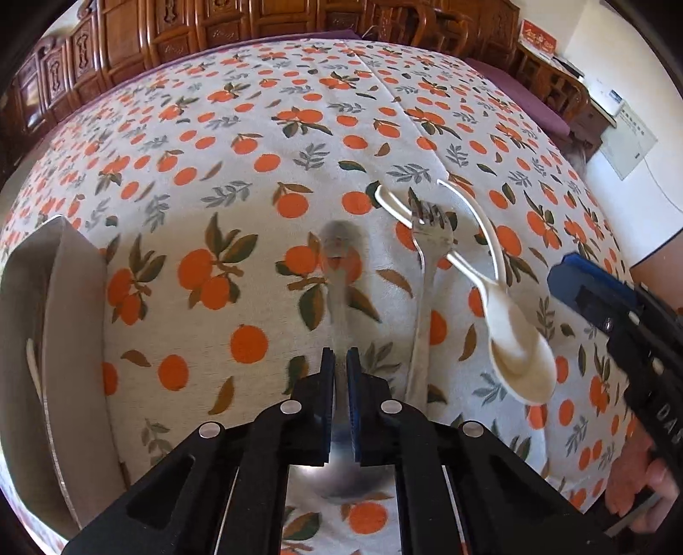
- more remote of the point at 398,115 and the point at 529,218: The point at 398,115
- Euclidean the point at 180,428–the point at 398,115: 32.1 centimetres
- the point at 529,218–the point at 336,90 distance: 24.9 centimetres
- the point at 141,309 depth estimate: 12.9 centimetres
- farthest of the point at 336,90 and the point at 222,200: The point at 336,90
